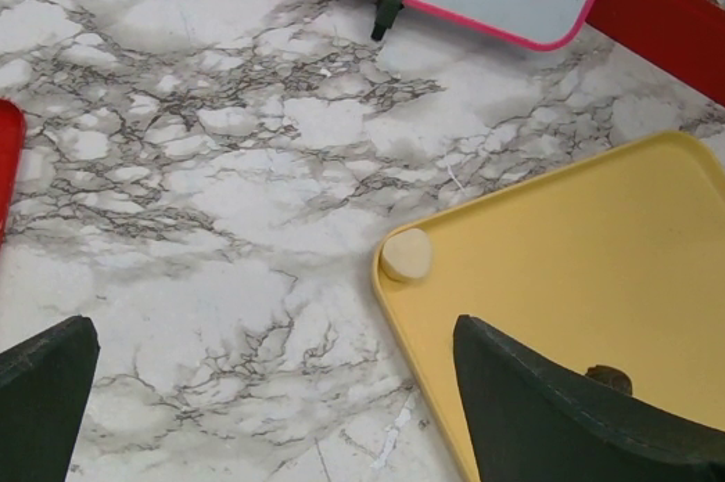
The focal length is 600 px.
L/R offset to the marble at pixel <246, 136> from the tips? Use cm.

left by 2.8 centimetres

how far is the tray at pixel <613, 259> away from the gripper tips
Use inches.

14.0 inches

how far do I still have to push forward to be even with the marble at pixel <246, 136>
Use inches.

9.3 inches

